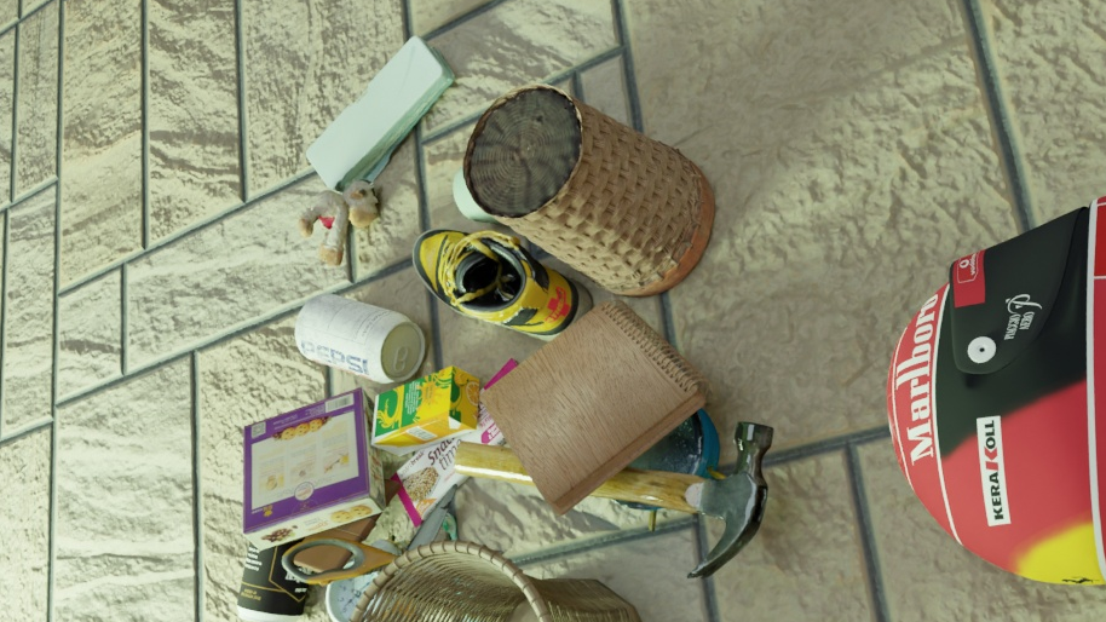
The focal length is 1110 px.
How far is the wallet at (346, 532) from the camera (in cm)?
117.9
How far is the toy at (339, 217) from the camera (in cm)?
128.7
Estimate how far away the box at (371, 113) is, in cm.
128.5
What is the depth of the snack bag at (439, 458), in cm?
115.3
